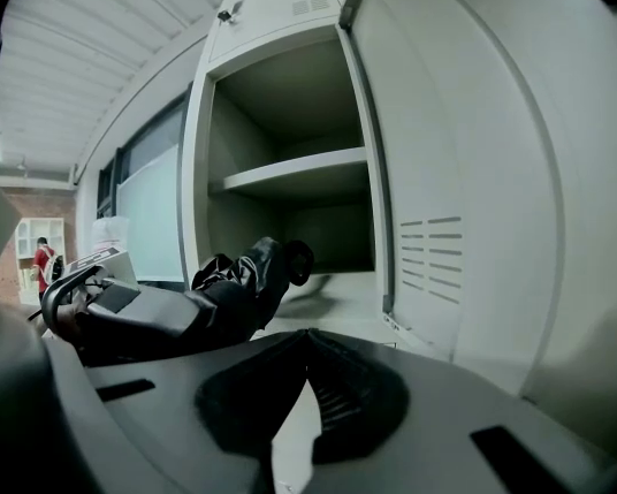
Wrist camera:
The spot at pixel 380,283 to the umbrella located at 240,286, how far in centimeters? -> 13.3
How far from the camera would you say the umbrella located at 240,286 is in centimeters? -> 13.8
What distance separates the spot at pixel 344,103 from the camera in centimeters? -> 34.9
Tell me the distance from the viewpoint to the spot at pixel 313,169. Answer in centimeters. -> 23.0
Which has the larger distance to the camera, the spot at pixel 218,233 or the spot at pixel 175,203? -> spot at pixel 175,203
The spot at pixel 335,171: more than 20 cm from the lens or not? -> Yes
